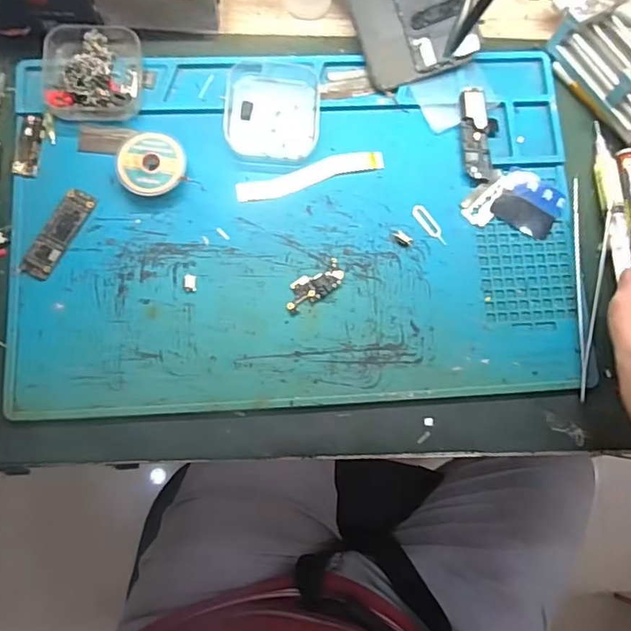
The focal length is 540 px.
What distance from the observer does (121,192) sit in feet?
1.211

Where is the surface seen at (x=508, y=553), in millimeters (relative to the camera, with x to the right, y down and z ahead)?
(200, 248, 547)

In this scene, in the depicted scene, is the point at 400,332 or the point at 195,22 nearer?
the point at 400,332

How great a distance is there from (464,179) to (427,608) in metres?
0.403

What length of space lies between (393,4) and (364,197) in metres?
0.140

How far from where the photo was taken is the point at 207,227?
367 mm

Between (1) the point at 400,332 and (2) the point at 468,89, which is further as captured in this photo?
(2) the point at 468,89

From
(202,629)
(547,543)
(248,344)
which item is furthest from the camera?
(547,543)

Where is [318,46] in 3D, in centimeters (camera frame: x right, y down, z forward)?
(0.2, -19.7, 41.4)

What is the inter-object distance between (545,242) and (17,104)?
1.224 ft

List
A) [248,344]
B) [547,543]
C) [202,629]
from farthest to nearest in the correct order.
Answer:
[547,543], [202,629], [248,344]

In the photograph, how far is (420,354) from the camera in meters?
0.354

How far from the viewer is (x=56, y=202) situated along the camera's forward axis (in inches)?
14.41

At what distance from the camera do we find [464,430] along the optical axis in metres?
0.347

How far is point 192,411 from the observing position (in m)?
0.334

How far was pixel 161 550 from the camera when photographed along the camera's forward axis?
1.713ft

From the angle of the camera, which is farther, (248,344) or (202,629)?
(202,629)

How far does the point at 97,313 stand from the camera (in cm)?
34.9

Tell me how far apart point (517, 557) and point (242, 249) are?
0.430 m

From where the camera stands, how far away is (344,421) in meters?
0.338

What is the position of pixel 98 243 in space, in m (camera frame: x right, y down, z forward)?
(-0.143, -0.047, 0.361)

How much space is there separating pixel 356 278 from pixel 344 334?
40 mm

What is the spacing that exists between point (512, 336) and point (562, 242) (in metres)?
0.077
